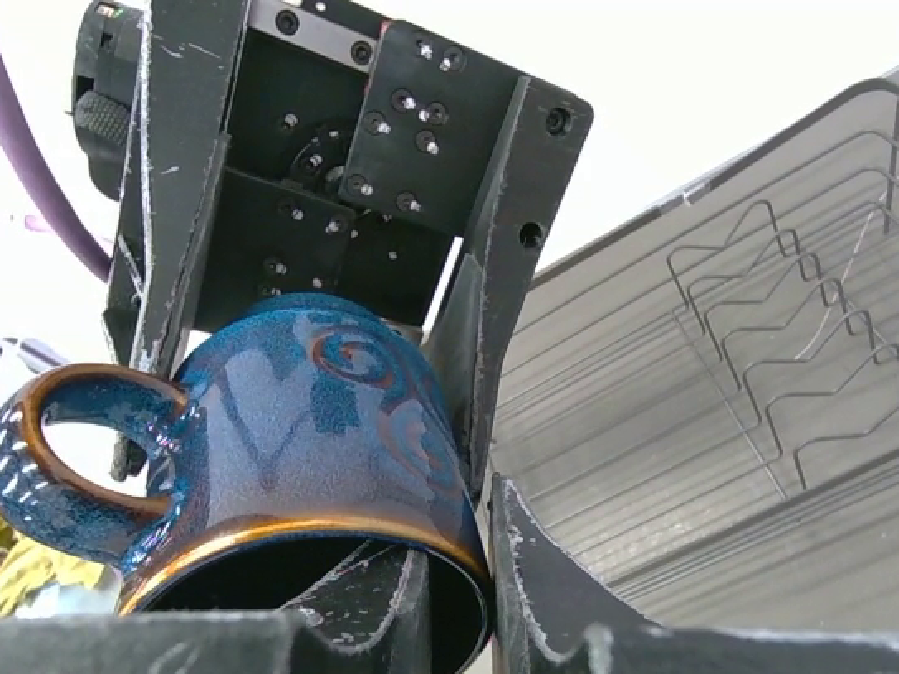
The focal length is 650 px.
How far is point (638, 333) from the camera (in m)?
0.57
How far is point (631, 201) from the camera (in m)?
0.72
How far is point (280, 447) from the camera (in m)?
0.11
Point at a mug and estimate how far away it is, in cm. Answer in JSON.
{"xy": [295, 439], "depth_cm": 11.4}
